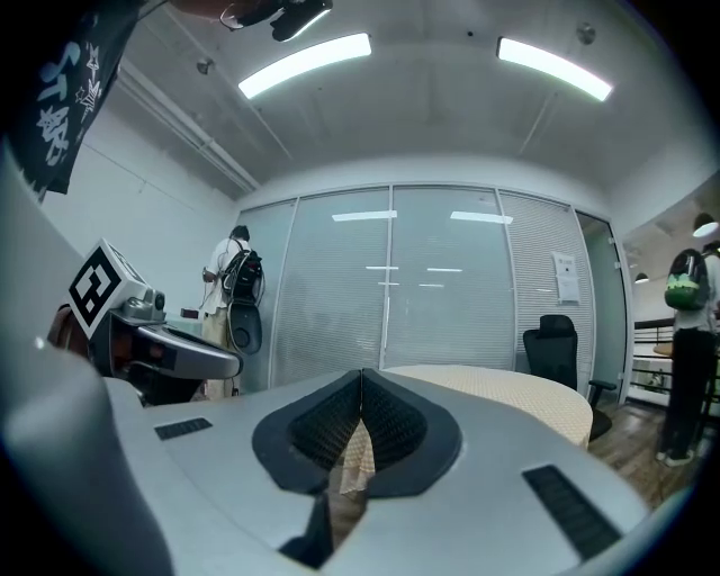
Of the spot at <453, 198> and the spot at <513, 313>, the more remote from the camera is the spot at <453, 198>.
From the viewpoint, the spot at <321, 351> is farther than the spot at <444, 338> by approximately 22 cm.
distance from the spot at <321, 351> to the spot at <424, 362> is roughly 87 cm
